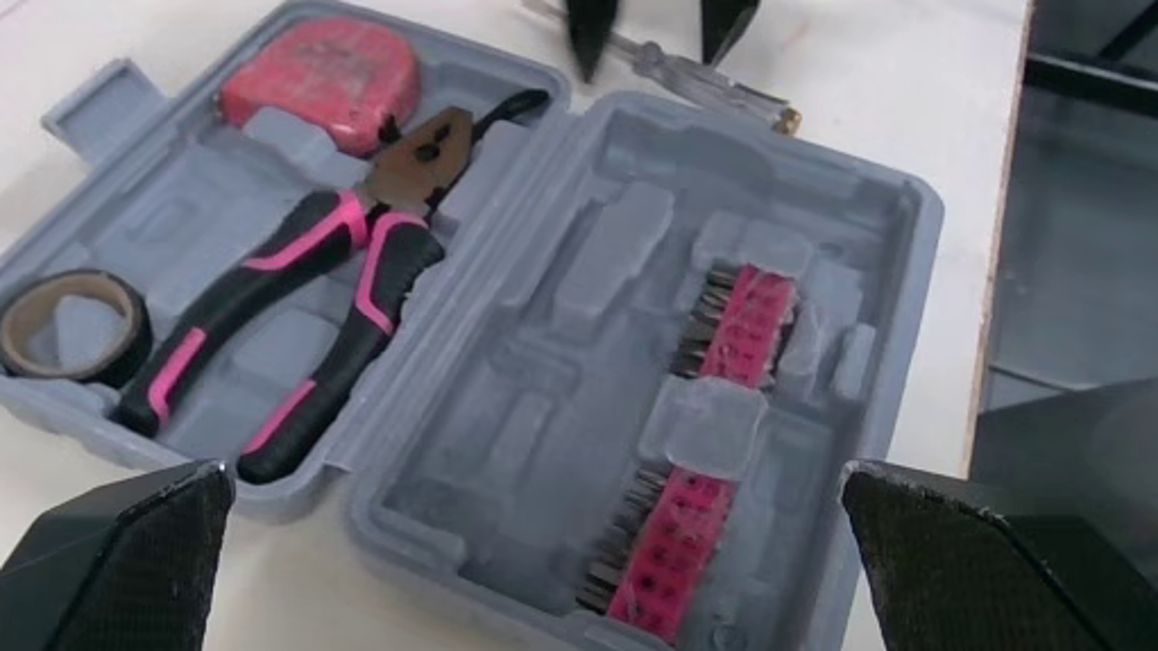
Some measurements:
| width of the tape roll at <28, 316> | 1.7 in |
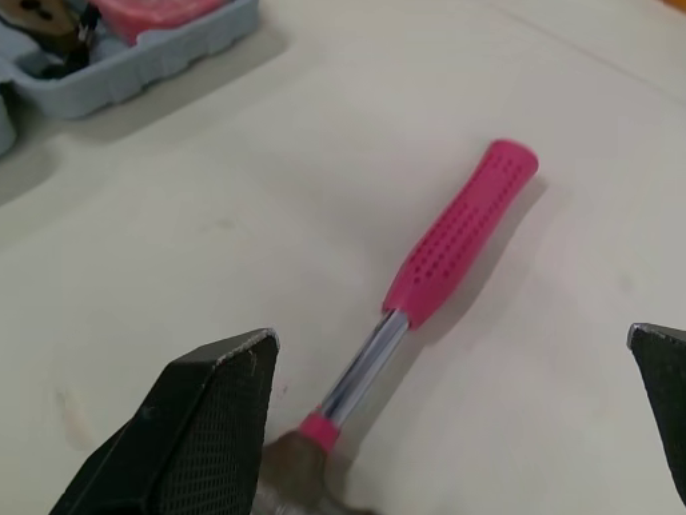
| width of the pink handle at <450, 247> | 0.8 in |
